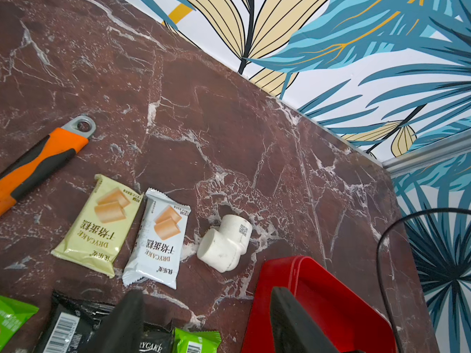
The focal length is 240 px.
<question>Does dragging the red storage box at (355, 327) rightward take it away from the middle of the image?</question>
<answer>Yes</answer>
<question>Should a centred tool travel towards or away from the left side of the frame to grab the red storage box at (355, 327)?</question>
<answer>Away from</answer>
